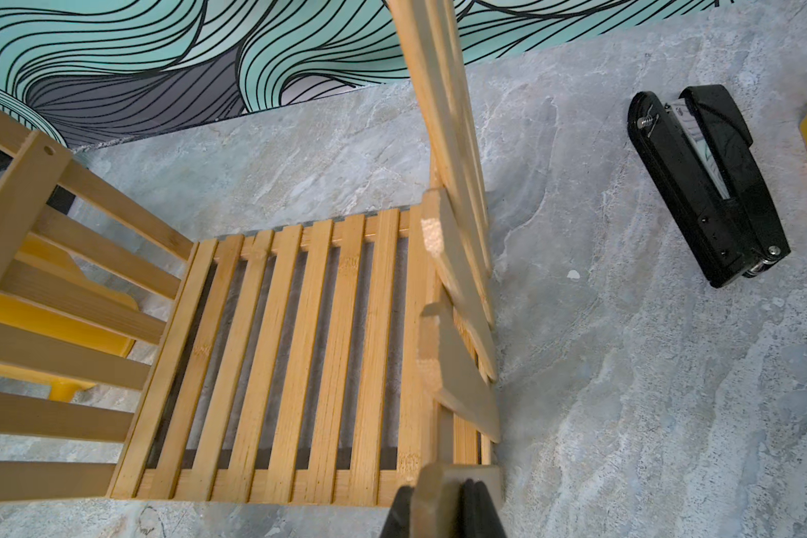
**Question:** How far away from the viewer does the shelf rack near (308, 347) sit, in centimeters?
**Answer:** The camera is 25.9 cm from the shelf rack near (308, 347).

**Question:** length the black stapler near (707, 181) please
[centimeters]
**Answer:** Roughly 13.5 cm at its longest.

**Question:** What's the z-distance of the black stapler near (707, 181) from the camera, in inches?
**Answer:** Somewhere near 9.2 in.

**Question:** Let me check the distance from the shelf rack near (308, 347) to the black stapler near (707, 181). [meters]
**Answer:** Somewhere around 0.300 m.

